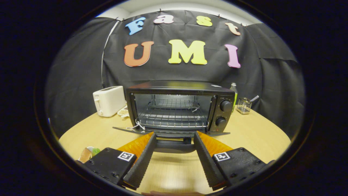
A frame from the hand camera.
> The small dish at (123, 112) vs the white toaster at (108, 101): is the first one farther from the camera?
yes
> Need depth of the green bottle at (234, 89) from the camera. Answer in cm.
42.9 cm
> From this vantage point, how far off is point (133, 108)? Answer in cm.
26.7 cm
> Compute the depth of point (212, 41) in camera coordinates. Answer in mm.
656 mm
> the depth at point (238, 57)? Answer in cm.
65.4 cm
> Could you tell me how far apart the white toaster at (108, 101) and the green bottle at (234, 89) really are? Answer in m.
0.703 m
